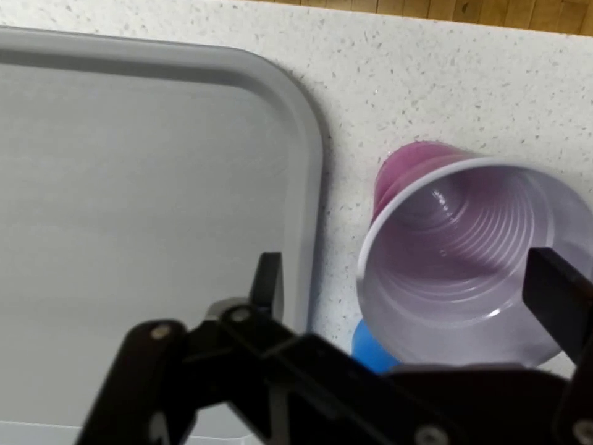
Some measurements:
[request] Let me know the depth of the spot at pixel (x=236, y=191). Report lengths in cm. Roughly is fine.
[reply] 28 centimetres.
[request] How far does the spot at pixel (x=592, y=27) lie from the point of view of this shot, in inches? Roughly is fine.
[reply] 39 inches.
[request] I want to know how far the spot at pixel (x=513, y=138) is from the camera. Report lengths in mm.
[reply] 258 millimetres.
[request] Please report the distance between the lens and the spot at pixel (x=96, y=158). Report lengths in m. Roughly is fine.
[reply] 0.28 metres.
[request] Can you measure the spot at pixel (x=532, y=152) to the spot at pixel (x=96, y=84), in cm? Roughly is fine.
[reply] 26 centimetres.
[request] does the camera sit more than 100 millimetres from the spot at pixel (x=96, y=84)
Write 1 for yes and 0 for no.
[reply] 1
